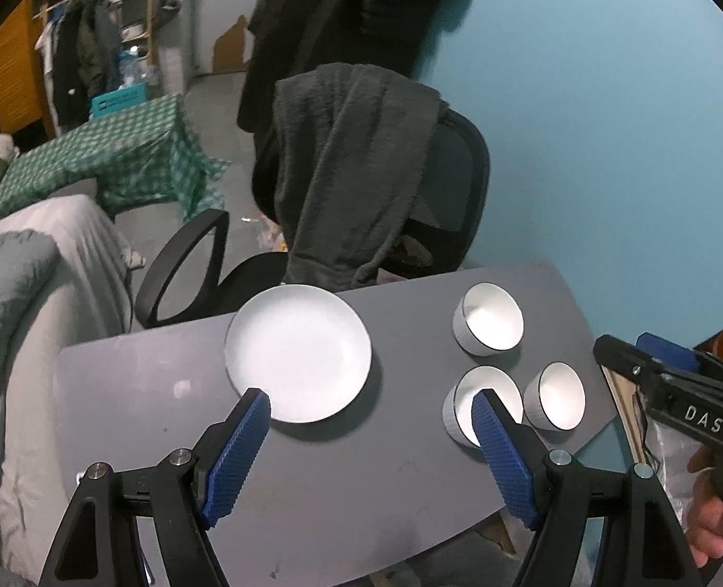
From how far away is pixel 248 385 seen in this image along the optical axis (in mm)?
325

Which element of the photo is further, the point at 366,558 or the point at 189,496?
the point at 366,558

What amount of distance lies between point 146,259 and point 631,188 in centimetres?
148.9

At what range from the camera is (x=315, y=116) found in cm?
45.4

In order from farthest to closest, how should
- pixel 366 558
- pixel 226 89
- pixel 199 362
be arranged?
pixel 226 89 → pixel 199 362 → pixel 366 558

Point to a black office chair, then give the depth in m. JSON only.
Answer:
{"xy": [423, 205], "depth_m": 0.556}

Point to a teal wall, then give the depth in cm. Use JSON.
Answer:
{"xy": [606, 138], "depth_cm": 39.9}

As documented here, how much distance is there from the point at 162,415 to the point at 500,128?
0.836m

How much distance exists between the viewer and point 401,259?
0.645m

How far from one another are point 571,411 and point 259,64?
1.114 m

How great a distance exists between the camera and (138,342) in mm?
334

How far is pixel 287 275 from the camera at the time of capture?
25.90 inches

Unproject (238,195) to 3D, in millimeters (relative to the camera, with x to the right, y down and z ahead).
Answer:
(-559, -445, 1332)

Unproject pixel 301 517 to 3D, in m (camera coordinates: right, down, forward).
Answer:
(-0.067, 0.242, 0.283)

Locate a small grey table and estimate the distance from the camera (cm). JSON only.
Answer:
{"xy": [318, 492], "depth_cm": 30.2}

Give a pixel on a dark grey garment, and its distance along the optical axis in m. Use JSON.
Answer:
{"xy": [351, 164], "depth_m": 0.505}

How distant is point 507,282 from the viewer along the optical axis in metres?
0.524

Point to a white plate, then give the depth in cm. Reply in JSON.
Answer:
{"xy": [299, 352], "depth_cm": 37.0}

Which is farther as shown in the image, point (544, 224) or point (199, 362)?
point (544, 224)

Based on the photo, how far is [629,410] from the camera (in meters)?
0.411

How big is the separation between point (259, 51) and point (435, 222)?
72.0 cm

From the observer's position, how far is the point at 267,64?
2.398ft
